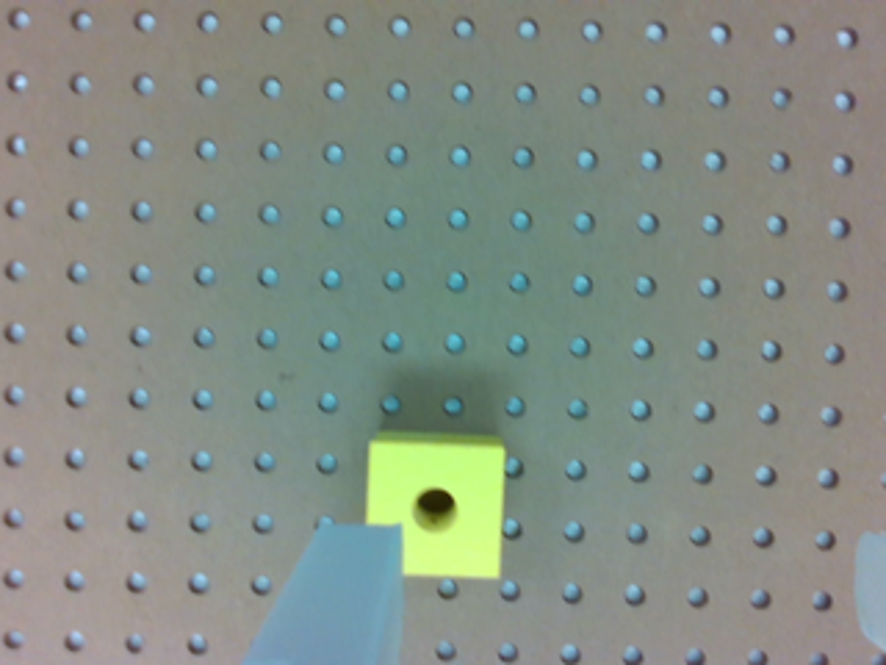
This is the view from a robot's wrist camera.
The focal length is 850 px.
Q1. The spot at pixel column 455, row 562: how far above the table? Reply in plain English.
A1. It's 3.1cm up.

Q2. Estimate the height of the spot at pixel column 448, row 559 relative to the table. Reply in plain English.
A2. It's 3.1cm up.

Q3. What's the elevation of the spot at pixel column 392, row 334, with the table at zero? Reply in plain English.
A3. Its height is 0.0cm.

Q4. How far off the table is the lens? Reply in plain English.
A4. It's 34.4cm up.

